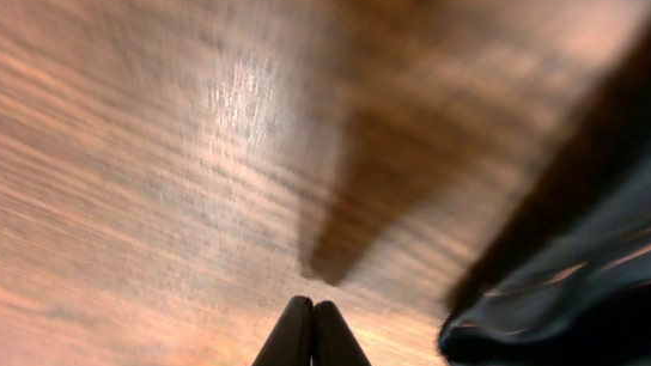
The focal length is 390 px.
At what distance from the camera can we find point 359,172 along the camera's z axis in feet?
0.248

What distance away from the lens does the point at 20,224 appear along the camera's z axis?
0.106m

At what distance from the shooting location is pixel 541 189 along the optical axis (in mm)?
72

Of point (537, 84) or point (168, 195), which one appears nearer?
point (537, 84)

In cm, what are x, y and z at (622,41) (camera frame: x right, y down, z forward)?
(4.0, -1.9, 5.3)

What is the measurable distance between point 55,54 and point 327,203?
0.190 ft

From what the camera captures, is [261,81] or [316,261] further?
[316,261]

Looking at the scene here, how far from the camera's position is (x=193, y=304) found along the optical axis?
0.121m

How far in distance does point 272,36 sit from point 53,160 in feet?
0.206

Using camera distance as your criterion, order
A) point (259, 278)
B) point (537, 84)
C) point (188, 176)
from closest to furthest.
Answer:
point (537, 84) < point (188, 176) < point (259, 278)

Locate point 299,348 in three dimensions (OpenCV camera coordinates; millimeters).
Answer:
(-5, 29, 68)

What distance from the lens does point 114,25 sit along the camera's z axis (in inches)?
2.45

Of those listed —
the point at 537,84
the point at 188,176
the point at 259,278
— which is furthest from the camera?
the point at 259,278

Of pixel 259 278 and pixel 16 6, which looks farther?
pixel 259 278

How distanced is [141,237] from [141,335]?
0.063 m

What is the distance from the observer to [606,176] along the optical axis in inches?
2.66

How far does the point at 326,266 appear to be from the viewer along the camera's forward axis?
0.318 ft

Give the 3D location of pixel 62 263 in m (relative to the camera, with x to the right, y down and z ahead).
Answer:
(-0.081, 0.025, 0.117)

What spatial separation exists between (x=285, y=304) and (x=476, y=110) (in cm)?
7.7

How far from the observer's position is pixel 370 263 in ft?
0.309

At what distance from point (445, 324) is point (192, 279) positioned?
7.2 centimetres

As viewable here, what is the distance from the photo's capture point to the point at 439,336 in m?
0.109
